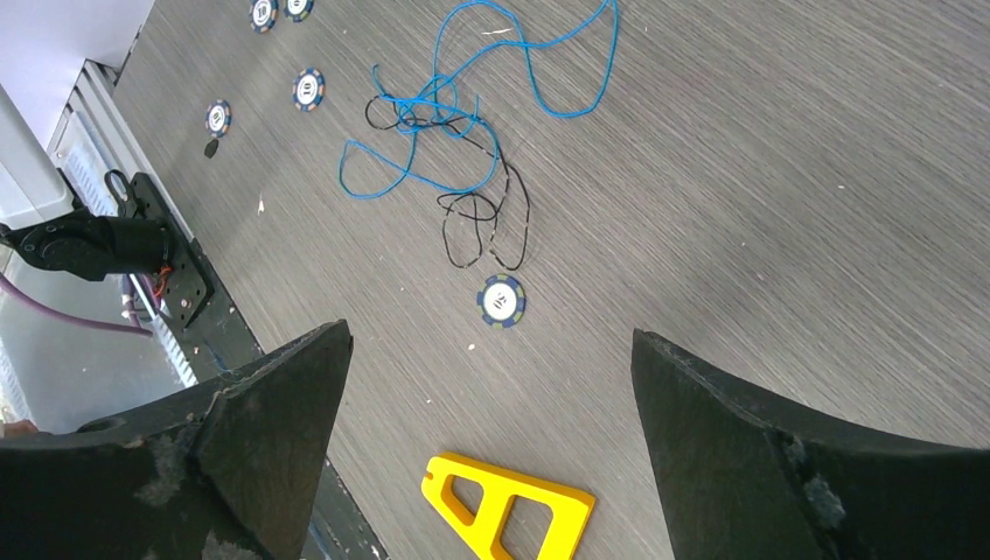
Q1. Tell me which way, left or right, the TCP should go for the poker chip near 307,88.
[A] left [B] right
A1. A

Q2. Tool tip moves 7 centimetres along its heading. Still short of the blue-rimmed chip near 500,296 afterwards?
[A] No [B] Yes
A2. B

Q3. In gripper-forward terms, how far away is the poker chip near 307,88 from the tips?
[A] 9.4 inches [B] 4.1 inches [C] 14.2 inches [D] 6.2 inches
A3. C

